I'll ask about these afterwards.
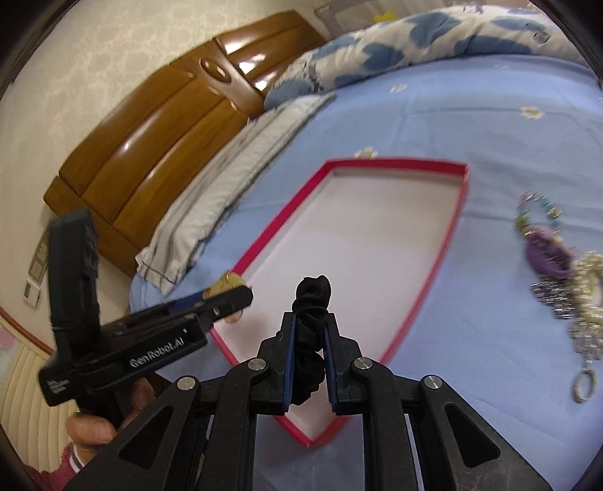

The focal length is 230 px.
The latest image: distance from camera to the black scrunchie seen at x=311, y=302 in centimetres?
About 12.7 cm from the camera.
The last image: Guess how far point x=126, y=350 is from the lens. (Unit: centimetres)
8.2 cm, roughly.
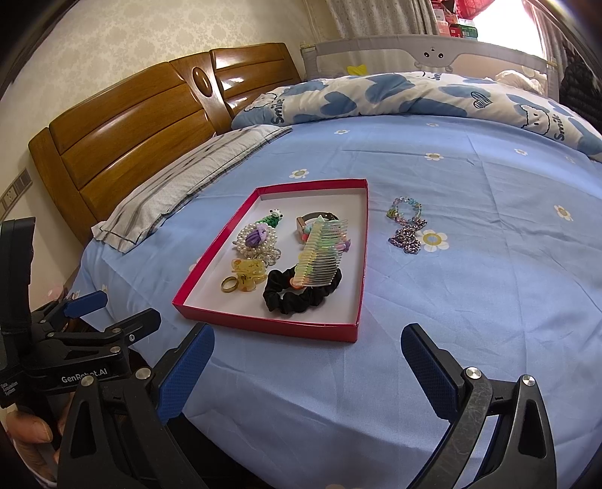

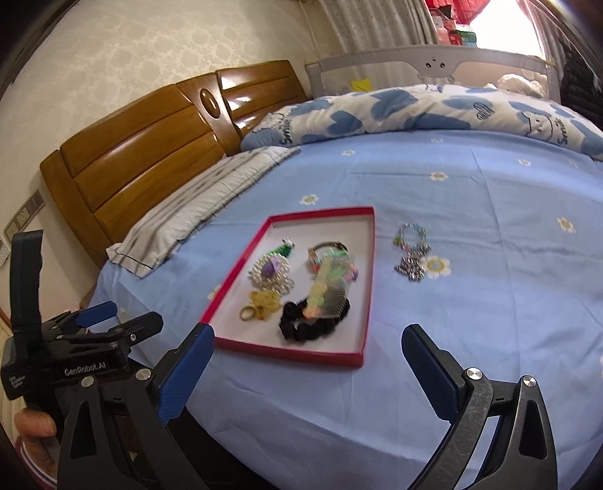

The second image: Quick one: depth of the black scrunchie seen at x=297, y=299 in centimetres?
Approximately 22.7 cm.
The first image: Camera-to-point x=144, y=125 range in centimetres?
Somewhere near 61.1 cm.
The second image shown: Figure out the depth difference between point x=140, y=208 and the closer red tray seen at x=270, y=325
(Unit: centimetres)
I'd say 28.2 cm.
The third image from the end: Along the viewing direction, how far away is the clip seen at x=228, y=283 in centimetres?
I'd estimate 18.9 cm.
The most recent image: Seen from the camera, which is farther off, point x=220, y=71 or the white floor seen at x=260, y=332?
Point x=220, y=71 is further.
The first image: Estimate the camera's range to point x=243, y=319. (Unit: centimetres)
The camera is 26.3 cm from point x=243, y=319.
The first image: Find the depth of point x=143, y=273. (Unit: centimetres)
53.6 cm or so.
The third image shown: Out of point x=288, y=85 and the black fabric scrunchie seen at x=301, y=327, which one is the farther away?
Point x=288, y=85 is further.
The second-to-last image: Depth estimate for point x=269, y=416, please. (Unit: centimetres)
16.2 cm.
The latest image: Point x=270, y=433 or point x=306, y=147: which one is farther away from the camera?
That would be point x=306, y=147.
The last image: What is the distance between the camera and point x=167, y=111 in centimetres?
I'd say 77.0 cm.
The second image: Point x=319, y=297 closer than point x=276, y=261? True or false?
true
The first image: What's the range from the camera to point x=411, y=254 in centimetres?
19.8 cm or so.
